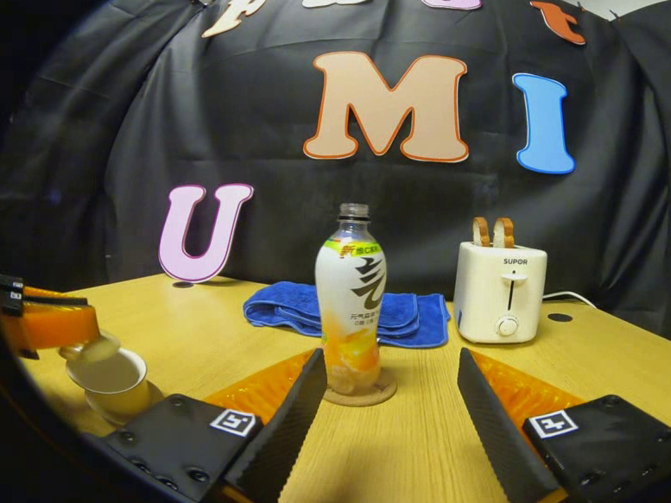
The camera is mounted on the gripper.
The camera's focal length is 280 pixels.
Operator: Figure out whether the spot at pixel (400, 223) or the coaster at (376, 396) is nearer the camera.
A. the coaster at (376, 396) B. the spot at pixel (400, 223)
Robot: A. the coaster at (376, 396)
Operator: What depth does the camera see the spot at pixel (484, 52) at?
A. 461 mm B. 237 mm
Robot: A. 461 mm
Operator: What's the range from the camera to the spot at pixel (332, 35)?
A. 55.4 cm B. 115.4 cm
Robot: A. 55.4 cm
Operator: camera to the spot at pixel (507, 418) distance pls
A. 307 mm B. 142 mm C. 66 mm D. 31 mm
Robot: C. 66 mm
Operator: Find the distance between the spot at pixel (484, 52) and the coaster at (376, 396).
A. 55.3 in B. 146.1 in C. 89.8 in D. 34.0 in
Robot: D. 34.0 in
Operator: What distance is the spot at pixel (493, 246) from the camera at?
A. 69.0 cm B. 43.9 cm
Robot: B. 43.9 cm
